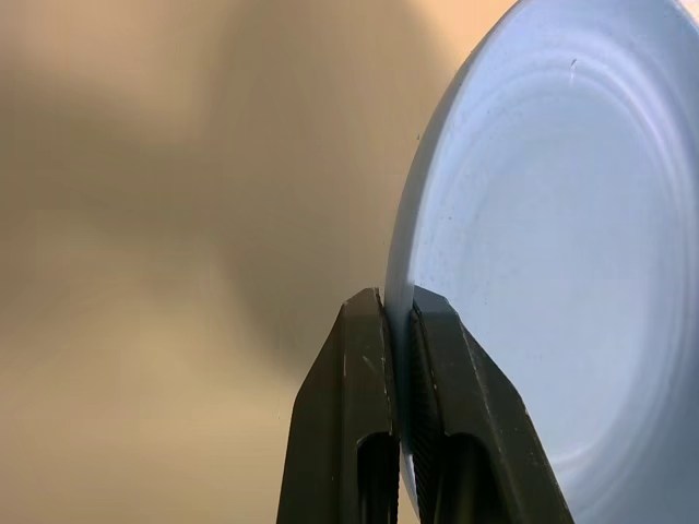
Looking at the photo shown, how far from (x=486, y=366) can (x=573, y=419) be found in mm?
105

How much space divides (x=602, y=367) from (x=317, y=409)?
0.139 m

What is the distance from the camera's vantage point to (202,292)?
0.133 m

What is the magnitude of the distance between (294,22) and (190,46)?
5.1 centimetres

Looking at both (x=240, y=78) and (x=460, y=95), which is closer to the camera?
(x=460, y=95)

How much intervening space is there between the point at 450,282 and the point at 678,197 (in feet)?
0.428

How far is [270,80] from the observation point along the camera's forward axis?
0.527 feet

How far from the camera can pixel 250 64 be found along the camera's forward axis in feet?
0.513

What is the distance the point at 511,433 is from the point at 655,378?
0.155m

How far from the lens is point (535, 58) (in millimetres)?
126

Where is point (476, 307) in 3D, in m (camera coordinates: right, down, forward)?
(0.036, 0.012, 0.122)

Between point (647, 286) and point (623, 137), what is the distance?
61 mm

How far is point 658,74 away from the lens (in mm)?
155

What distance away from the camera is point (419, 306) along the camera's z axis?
81 millimetres

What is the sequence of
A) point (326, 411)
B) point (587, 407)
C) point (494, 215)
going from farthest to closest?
point (587, 407), point (494, 215), point (326, 411)

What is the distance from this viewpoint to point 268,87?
0.159m

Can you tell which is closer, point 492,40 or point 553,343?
point 492,40

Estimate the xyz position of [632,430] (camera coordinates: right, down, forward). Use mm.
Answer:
(110, 64, 165)

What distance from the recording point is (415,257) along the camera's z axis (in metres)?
0.083

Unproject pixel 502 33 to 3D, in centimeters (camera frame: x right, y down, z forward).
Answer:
(4.0, -6.0, 11.0)

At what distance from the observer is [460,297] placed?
11.8 centimetres

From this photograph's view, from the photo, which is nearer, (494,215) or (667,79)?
(494,215)

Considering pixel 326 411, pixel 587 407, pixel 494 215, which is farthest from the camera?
pixel 587 407
